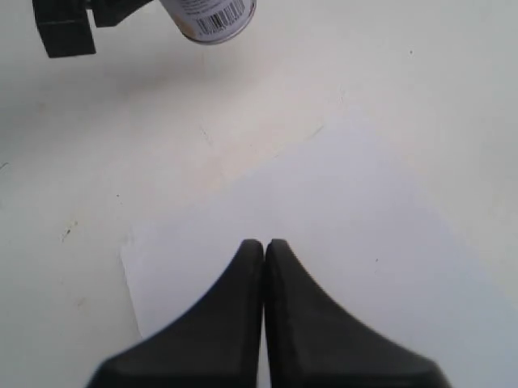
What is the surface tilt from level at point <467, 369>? 1 deg
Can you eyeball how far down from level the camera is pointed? 57 deg
